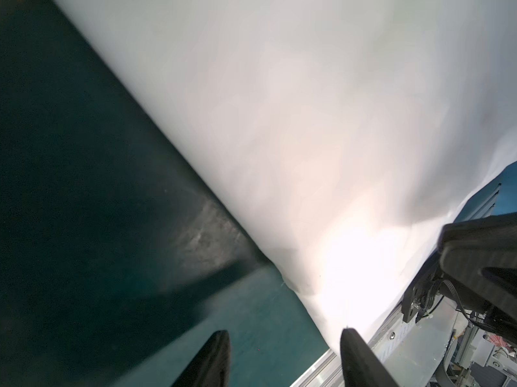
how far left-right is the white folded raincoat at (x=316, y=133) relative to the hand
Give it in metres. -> 0.010 m right
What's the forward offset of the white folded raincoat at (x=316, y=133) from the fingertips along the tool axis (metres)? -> 0.019 m
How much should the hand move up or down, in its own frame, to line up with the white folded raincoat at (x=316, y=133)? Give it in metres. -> 0.071 m up
